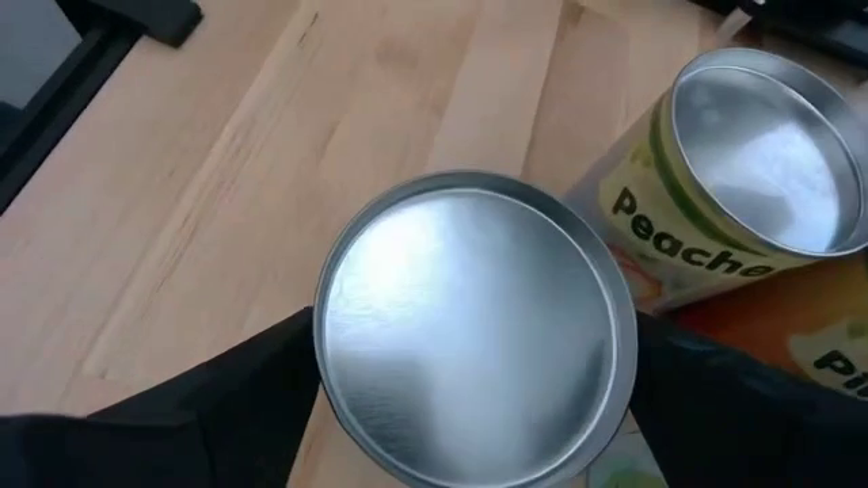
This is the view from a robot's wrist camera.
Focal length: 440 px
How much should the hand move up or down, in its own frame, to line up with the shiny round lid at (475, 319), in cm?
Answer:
up: 0.9 cm
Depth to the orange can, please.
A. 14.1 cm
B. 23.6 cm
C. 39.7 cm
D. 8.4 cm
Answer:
A.
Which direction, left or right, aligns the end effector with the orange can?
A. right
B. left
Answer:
A.
